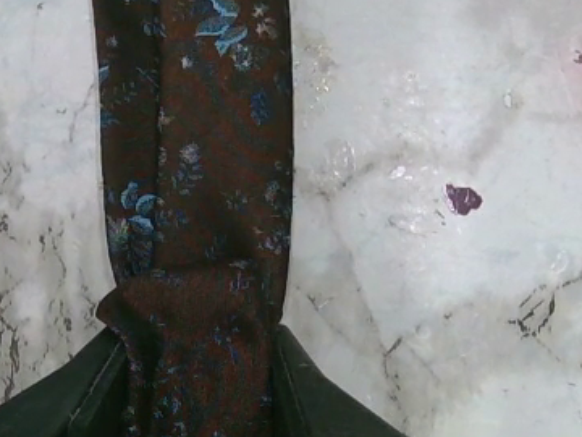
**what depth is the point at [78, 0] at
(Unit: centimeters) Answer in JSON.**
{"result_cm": 16.5}

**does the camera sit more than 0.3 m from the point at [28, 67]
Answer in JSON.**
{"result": false}

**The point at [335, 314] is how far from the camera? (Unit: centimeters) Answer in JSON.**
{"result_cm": 15.5}

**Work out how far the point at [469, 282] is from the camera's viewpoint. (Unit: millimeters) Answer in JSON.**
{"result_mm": 160}

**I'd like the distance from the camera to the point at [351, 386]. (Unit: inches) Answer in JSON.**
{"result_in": 6.0}

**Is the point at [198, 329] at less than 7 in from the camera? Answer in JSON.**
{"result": true}

